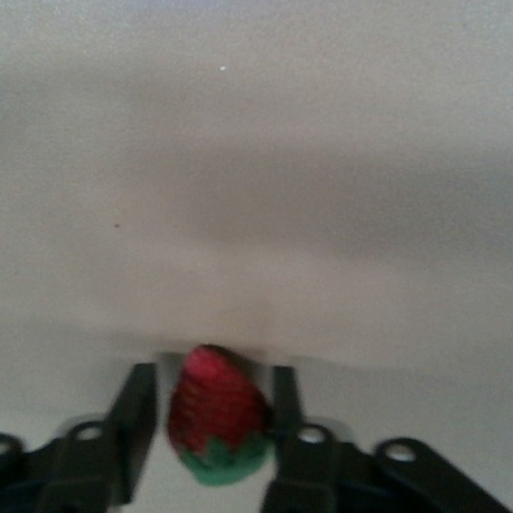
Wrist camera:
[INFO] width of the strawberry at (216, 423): 2.8 centimetres
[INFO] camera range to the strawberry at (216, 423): 14.0 centimetres
